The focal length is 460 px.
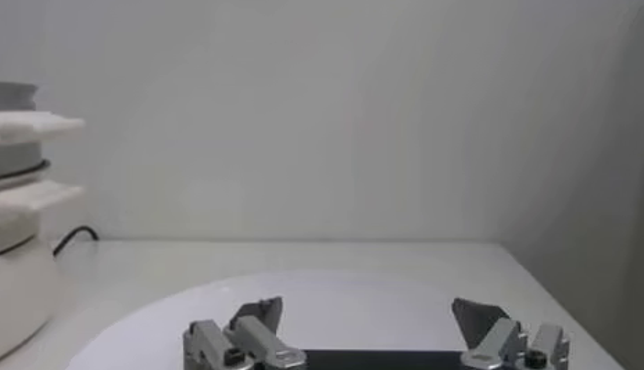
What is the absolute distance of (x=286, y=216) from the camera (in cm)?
67.4

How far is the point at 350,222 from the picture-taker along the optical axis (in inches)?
26.41

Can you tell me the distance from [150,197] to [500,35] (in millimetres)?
546

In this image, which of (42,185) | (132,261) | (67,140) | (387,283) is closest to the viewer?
(42,185)

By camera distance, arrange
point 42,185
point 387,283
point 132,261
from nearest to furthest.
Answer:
point 42,185, point 387,283, point 132,261

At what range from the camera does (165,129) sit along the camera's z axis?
0.661 m

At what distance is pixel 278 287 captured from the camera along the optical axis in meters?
0.463

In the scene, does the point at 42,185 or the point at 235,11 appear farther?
the point at 235,11

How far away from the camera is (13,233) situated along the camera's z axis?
35.8 centimetres

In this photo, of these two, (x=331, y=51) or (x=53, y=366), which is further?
(x=331, y=51)

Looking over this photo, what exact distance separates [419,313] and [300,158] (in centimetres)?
31.5

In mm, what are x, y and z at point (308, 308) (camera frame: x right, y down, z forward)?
(-12, 120, 440)

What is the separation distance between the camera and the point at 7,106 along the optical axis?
335 mm

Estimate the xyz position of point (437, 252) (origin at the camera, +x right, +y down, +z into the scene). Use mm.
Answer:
(162, 95, 623)

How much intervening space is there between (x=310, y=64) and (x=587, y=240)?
19.17 inches

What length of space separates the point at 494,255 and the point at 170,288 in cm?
41.8

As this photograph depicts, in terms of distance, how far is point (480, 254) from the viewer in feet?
2.012

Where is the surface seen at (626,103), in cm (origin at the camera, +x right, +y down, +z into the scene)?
(43.3, -11.6, 62.1)

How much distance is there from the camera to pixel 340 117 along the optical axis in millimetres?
643

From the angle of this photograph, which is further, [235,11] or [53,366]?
[235,11]

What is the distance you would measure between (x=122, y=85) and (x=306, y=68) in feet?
0.851

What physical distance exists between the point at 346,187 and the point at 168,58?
30.5 centimetres

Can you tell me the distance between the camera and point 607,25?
603 millimetres
